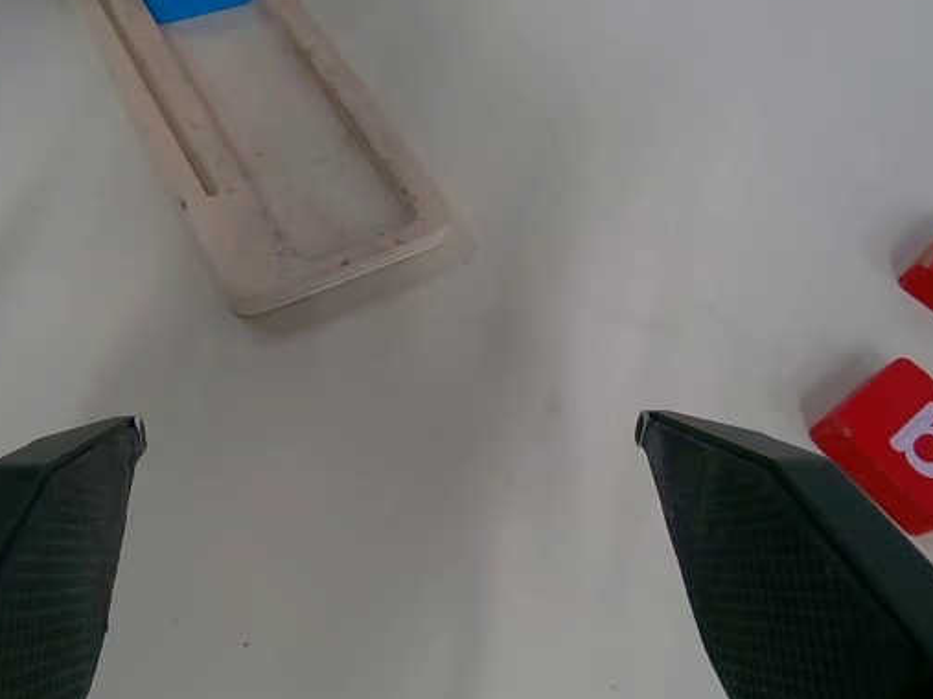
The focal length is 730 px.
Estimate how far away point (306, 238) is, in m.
0.196
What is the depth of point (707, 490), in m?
0.086
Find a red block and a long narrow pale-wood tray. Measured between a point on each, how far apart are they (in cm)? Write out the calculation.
Red block: at (891, 433), depth ≈ 17.0 cm
Long narrow pale-wood tray: at (293, 179), depth ≈ 20.5 cm
Offset across the image ≈ 15.9 cm
Depth offset = 20.5 - 17.0 = 3.5 cm
Total distance = √(offset across the image² + depth offset²) = √(15.9² + 3.5²) = 16.3 cm
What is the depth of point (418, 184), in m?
0.205
